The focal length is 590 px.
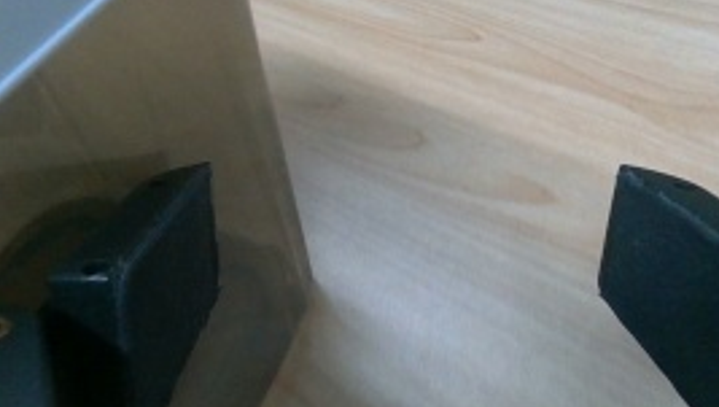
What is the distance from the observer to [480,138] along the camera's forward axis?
209 millimetres

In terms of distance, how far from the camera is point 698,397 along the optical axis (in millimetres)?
81

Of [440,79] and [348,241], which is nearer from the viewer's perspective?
[348,241]

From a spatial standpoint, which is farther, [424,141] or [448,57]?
[448,57]

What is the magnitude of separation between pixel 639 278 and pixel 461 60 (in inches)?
6.35

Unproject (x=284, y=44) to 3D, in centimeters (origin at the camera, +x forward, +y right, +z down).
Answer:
(27.0, -3.5, -7.4)

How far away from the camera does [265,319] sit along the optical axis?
160mm

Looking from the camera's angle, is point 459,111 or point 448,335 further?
point 459,111

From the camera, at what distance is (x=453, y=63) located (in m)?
0.24

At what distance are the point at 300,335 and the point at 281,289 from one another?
1.6 cm

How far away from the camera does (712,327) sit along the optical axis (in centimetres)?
7.8

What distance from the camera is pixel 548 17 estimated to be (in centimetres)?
24.9

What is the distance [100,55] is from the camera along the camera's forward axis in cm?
8.3

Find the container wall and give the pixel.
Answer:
(52, 149)

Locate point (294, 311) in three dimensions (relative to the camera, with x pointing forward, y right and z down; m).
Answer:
(0.171, -0.019, 0.031)

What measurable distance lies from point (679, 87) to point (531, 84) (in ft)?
0.17

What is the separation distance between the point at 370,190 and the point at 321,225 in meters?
0.02

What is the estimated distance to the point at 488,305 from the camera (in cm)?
16.6
